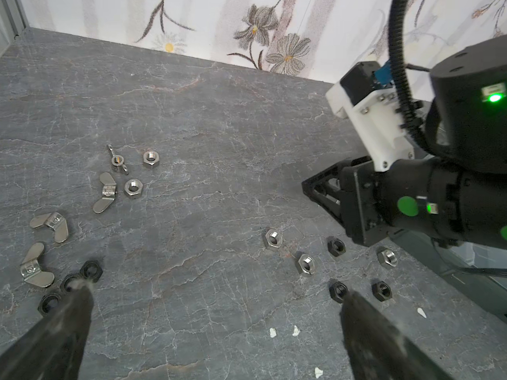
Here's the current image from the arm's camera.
Q: If y increases upward from the bottom of the image, is the y of the black nut at pixel (381, 289) minus the y of the silver nut at pixel (151, 159) negative or positive?
A: negative
Q: If the black nut at pixel (381, 289) and the silver nut at pixel (151, 159) were packed into a tray keeping their left-to-right order from the photo, which end would the black nut at pixel (381, 289) go in, left or right?
A: right
Q: A point one quarter of the way from the silver nut at pixel (151, 159) toward the black nut at pixel (381, 289) lies on which side of the silver nut at pixel (151, 159), left or right?
A: right
